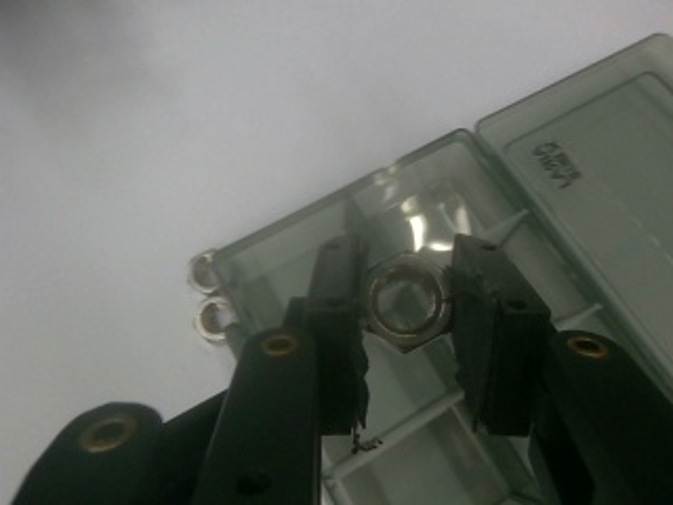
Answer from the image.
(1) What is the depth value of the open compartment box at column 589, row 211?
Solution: ~21.7 centimetres
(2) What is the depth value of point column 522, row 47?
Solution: ~27.2 centimetres
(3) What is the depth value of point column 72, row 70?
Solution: ~27.6 centimetres
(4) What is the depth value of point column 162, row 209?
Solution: ~24.3 centimetres
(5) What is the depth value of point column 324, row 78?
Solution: ~26.8 centimetres
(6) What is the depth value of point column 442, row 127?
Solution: ~25.4 centimetres
